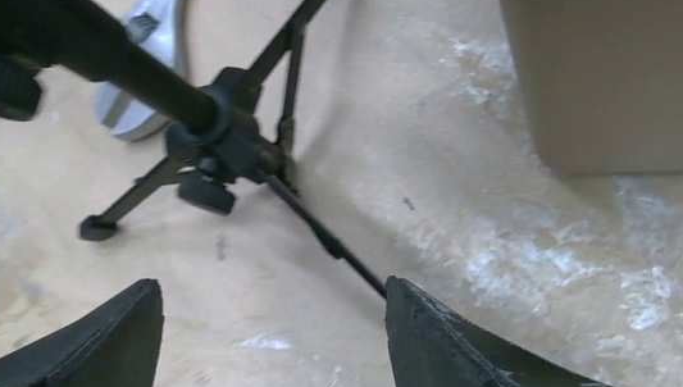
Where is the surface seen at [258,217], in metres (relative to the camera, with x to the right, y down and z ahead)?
(-0.039, 0.011, 0.254)

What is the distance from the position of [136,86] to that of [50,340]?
0.270ft

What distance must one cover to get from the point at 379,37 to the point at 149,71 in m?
0.13

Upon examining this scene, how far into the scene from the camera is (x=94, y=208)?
0.947 feet

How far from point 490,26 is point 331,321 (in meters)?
0.14

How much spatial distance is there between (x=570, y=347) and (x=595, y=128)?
0.08 meters

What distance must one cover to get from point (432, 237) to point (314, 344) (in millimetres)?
65

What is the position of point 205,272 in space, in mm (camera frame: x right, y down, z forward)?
(-64, 37, 256)

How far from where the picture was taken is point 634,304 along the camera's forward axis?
7.76 inches

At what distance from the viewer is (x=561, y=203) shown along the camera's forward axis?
0.21 m

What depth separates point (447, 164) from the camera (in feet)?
0.76

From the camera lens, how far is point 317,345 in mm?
229

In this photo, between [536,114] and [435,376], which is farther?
[536,114]

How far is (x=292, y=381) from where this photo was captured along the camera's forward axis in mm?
228

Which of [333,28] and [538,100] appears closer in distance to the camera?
[538,100]

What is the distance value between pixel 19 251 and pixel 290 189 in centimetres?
18.1

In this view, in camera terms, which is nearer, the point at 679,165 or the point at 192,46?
the point at 679,165

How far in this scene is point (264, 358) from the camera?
23.5cm

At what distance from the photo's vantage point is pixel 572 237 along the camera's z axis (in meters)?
0.21

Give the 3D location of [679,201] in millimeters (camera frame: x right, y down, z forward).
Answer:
(113, 3, 201)

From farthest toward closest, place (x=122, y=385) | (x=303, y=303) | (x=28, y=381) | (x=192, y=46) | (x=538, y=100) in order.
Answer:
1. (x=192, y=46)
2. (x=303, y=303)
3. (x=538, y=100)
4. (x=122, y=385)
5. (x=28, y=381)

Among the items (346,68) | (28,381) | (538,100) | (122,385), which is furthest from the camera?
(346,68)

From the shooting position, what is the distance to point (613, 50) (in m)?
0.11
